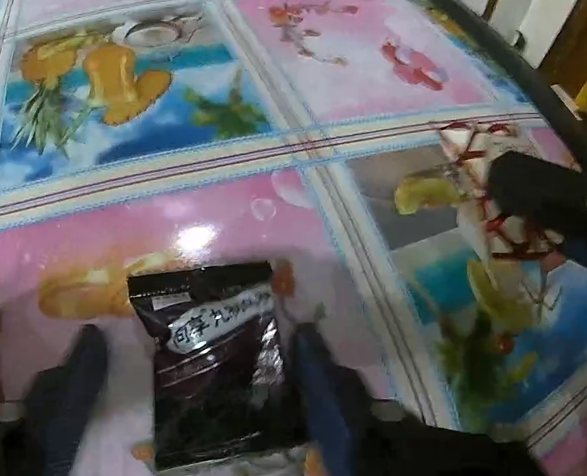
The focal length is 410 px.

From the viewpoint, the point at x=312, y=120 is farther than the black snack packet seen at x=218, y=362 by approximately 3 in.
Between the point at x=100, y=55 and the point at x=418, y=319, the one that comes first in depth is the point at x=418, y=319.
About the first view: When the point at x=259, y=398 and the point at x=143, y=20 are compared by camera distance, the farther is the point at x=143, y=20.
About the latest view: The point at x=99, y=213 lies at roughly 5 in from the camera.
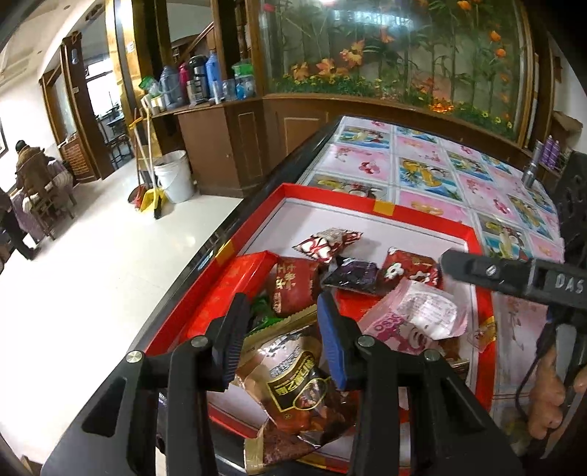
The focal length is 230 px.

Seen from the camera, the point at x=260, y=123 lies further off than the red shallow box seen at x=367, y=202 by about 43 in.
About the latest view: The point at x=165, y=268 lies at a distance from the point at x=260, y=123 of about 43 in.
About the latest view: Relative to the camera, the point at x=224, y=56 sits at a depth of 42 in.
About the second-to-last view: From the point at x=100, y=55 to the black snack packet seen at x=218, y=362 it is 7 in.
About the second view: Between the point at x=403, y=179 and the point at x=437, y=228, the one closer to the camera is the point at x=437, y=228.
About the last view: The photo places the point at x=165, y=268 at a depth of 49 in.
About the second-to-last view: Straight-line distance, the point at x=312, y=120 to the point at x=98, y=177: 4 in.
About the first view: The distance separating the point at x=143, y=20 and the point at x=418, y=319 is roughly 9 in.
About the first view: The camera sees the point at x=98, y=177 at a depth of 6 in.
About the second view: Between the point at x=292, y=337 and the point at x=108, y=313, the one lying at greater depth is the point at x=108, y=313.
